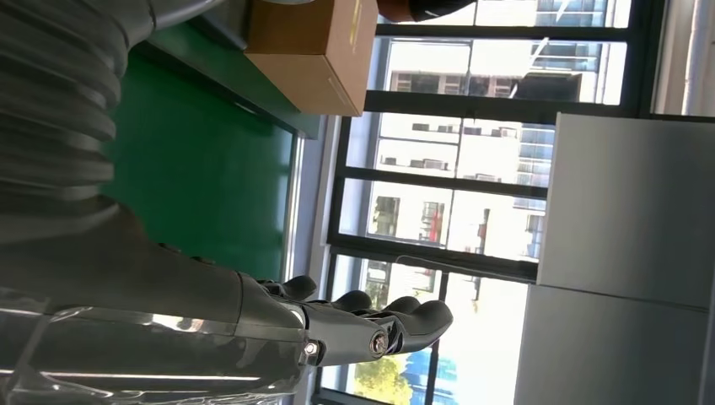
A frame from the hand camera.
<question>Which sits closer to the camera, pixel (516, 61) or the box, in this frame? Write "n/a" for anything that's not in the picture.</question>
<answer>The box</answer>
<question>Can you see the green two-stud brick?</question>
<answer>No</answer>
